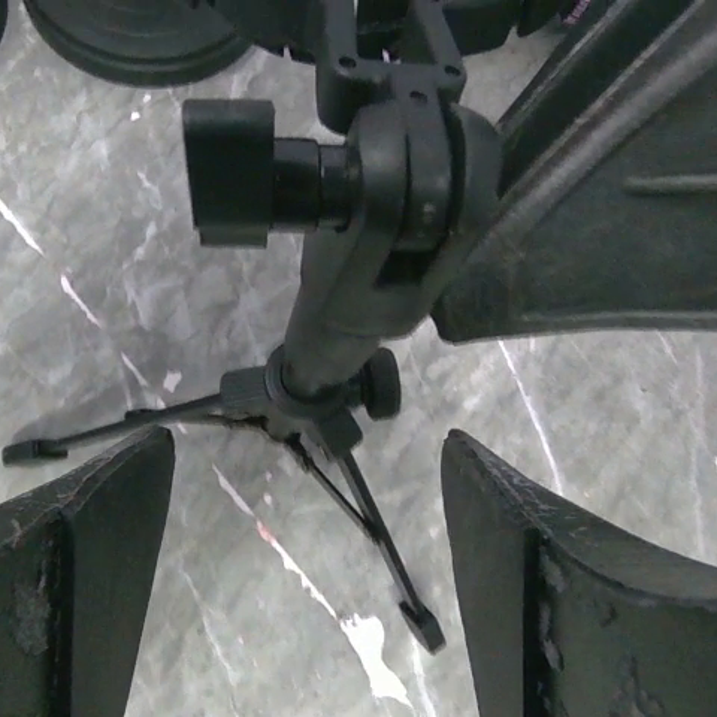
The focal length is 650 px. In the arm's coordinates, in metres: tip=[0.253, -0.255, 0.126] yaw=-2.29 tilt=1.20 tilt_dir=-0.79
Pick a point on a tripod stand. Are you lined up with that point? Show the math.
Tripod stand: at (384, 197)
Going straight down, the gripper lands at: (270, 489)
Offset right in the picture: about -0.002 m
Offset up in the picture: about 0.011 m
Picture right, in the arm's axes = (cos(yaw), sin(yaw)) = (cos(-2.29), sin(-2.29)) = (-0.659, -0.752)
Picture up, in the arm's axes = (-sin(yaw), cos(yaw)) = (0.752, -0.659)
Move = offset right * picture right + offset up * picture up = -0.002 * (-0.659, -0.752) + 0.011 * (0.752, -0.659) = (0.010, -0.006) m
Target = tip + move = (0.253, -0.255) + (0.010, -0.006) = (0.263, -0.261) m
Length of the move = sqrt(0.010^2 + (-0.006)^2) = 0.012 m
Lined up (within 0.02 m)? 0.012 < 0.02, so yes
